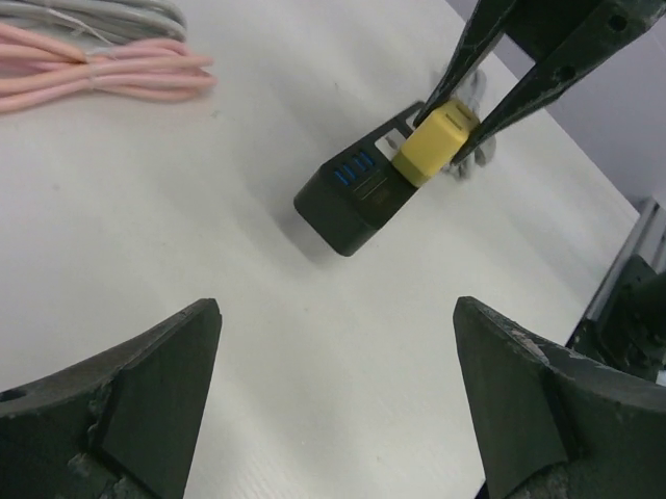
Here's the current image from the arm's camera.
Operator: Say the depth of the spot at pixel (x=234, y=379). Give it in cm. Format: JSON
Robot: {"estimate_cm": 23.5}
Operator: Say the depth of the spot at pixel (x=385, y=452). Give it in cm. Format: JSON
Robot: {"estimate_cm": 25.4}
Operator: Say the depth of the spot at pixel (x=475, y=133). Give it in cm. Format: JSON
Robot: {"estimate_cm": 25.4}
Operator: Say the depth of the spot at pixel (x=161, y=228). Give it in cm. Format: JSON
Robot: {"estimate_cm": 26.0}
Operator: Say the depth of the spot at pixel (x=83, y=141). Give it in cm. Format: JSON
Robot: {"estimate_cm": 26.4}
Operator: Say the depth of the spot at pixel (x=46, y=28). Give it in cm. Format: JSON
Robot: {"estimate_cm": 28.7}
